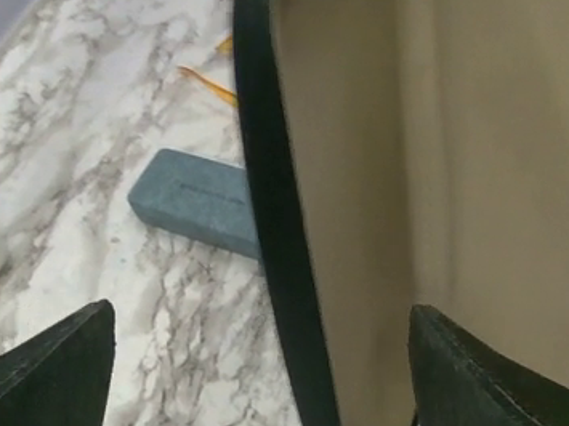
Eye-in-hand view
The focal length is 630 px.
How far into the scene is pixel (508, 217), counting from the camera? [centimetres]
It's roughly 16.5 centimetres from the lens.
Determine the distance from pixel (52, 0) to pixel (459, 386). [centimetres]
It's about 84.1 centimetres.
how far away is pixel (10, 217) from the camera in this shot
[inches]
It's about 24.3 inches away.
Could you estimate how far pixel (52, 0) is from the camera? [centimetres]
Pixel (52, 0) sits about 81.8 centimetres away.
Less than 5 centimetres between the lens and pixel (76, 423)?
No
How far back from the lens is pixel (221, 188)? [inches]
That's 21.6 inches.
